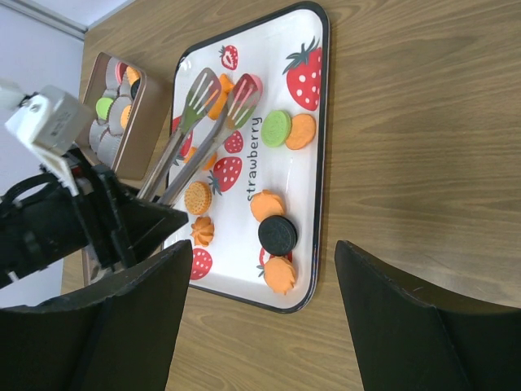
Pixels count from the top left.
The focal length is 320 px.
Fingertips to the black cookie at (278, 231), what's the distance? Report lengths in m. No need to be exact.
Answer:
Distance from the claw tips to the black cookie at (278, 231) is estimated at 0.20 meters.
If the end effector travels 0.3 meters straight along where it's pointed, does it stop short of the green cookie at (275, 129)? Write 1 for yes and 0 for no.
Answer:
0
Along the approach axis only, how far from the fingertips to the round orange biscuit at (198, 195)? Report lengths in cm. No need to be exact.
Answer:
The approach-axis offset between the TCP and the round orange biscuit at (198, 195) is 21 centimeters.
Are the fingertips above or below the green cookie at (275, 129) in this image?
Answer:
The fingertips appear below the green cookie at (275, 129) in the image.
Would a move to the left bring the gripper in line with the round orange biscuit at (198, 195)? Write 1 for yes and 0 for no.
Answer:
1
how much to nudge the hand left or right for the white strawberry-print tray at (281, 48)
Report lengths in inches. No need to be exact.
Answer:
The arm's lateral step to align the jaws with the white strawberry-print tray at (281, 48) is 1 inch right.
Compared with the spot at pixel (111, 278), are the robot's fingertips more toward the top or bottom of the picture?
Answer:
The robot's fingertips are nearer the top of the picture than the spot at pixel (111, 278).
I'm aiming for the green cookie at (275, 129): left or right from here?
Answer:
The green cookie at (275, 129) is positioned to the gripper's right.
